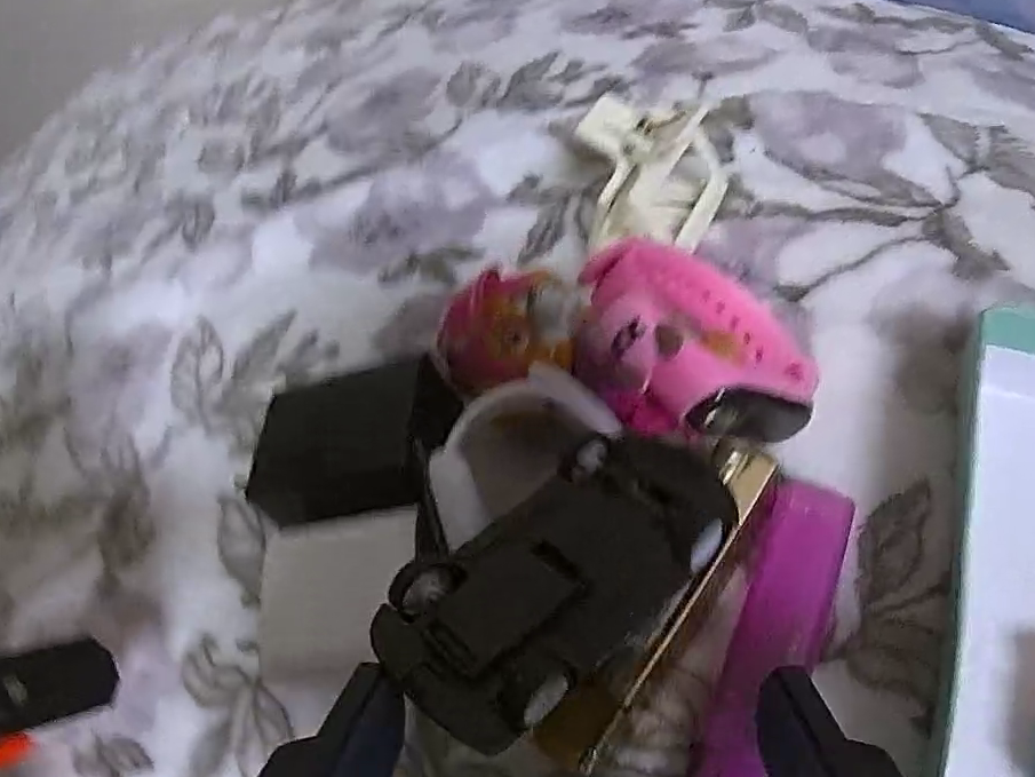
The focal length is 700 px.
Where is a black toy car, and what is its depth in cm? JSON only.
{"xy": [487, 631], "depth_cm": 11.1}
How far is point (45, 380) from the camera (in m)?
0.263
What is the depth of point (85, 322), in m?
0.272
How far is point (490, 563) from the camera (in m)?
0.118
